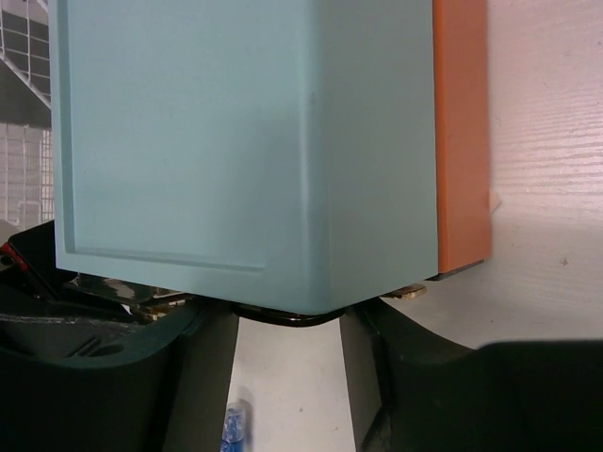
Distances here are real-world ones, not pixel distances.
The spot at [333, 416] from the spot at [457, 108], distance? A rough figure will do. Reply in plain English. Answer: The estimated distance from the spot at [457, 108] to the spot at [333, 416] is 9 inches.
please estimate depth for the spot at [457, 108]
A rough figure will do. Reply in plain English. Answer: The depth of the spot at [457, 108] is 6 inches.
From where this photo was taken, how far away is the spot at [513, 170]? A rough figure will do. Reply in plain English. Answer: The image puts the spot at [513, 170] at a depth of 7 inches.
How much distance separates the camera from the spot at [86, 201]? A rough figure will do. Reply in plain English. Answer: The estimated depth of the spot at [86, 201] from the camera is 6 inches.
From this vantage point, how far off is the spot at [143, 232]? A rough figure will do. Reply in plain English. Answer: Judging by eye, the spot at [143, 232] is 5 inches from the camera.
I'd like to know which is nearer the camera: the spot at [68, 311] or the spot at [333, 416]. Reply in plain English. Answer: Comparing the spot at [68, 311] and the spot at [333, 416], the smaller distance from the camera belongs to the spot at [68, 311].
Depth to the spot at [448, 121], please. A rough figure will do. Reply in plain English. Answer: Along the camera's viewing axis, the spot at [448, 121] is 5 inches out.
